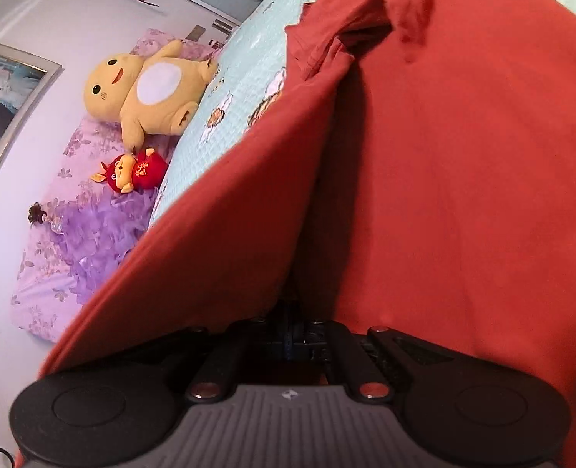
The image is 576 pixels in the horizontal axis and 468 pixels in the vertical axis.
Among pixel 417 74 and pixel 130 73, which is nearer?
pixel 417 74

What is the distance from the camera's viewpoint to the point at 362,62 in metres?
0.184

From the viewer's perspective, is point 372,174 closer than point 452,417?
No

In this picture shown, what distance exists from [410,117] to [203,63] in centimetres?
125.7

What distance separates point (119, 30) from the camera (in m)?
1.303

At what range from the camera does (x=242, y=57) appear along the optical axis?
68.4 cm

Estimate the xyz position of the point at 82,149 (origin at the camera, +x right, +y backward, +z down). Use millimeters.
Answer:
(-937, -1015, -388)

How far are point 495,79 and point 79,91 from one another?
1.802m

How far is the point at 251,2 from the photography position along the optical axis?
5.574ft

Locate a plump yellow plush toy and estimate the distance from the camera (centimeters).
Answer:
(148, 92), 98.7 centimeters

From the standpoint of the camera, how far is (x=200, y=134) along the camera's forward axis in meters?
0.678

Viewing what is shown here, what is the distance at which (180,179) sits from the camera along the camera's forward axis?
2.183 ft

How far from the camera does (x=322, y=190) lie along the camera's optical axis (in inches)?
6.99

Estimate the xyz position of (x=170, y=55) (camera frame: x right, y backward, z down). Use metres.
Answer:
(-0.550, -1.060, -0.831)

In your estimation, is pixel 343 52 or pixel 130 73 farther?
pixel 130 73

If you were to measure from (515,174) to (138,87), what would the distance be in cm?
130.9

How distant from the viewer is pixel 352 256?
144 mm

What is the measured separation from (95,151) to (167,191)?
25.57 inches
